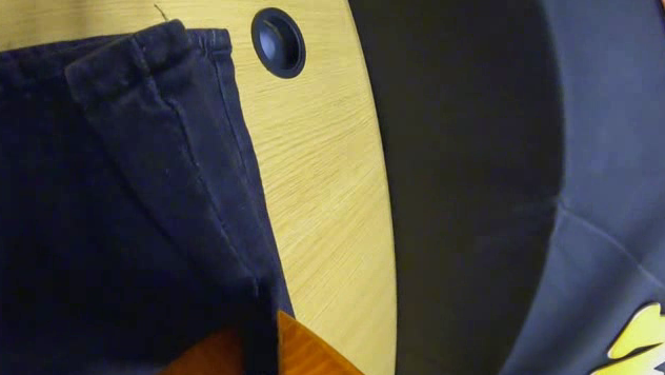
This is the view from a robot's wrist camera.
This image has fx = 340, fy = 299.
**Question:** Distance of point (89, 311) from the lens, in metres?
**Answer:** 0.106 m

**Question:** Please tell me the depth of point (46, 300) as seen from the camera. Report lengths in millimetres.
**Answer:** 91 mm

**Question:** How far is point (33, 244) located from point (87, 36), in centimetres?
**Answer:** 10.7 cm

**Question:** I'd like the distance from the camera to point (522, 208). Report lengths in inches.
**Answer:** 11.3 in

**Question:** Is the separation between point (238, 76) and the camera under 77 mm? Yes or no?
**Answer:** no

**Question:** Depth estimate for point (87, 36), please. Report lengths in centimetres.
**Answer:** 10.6 cm

